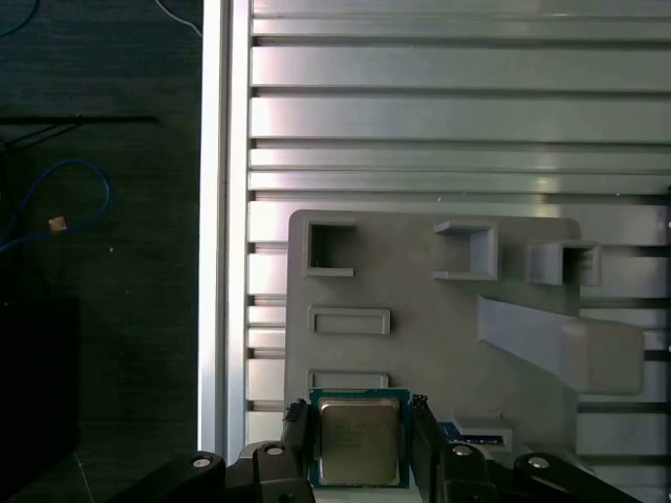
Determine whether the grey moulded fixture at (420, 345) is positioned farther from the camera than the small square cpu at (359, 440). Yes.
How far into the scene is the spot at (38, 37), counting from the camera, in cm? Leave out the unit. 119.3
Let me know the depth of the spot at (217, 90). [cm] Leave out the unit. 31.5
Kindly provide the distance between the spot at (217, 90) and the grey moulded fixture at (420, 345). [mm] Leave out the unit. 246
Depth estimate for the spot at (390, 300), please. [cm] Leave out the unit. 30.6
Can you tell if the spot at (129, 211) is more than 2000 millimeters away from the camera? No.
